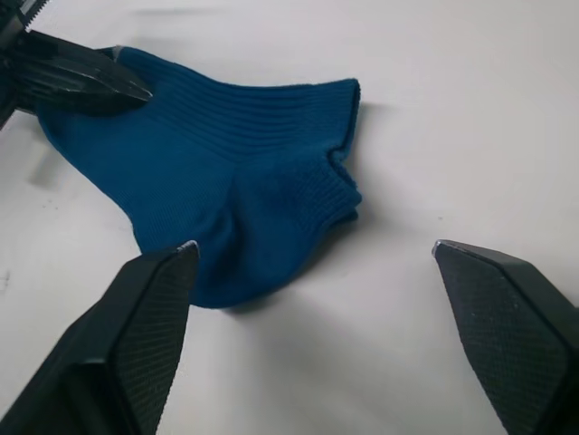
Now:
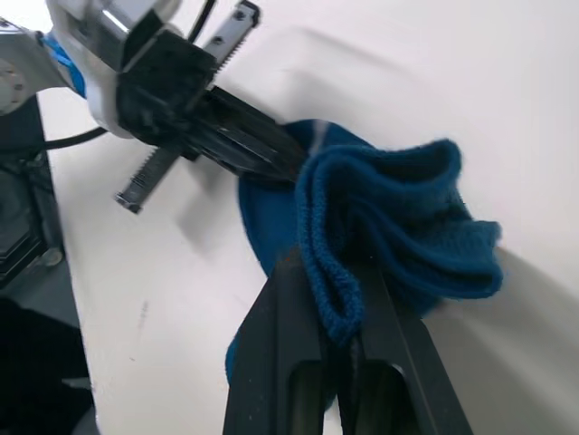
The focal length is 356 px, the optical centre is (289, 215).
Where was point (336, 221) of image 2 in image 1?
moved
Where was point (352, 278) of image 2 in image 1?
on the gripper
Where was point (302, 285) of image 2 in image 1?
on the gripper
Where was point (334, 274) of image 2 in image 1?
on the gripper
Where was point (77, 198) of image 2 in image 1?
out of view
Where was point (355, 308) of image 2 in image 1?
on the gripper
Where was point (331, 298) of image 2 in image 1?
on the gripper
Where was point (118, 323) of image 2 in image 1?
out of view
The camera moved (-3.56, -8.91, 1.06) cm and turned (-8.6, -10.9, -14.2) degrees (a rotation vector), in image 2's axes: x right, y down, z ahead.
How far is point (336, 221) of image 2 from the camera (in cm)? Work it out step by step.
Match in image 1: it moved, so can't triangulate
Depth by eye ≈ 8.1 cm
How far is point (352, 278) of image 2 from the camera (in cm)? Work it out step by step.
Match in image 1: it moves with the camera, so can't triangulate
Depth by eye ≈ 6.5 cm
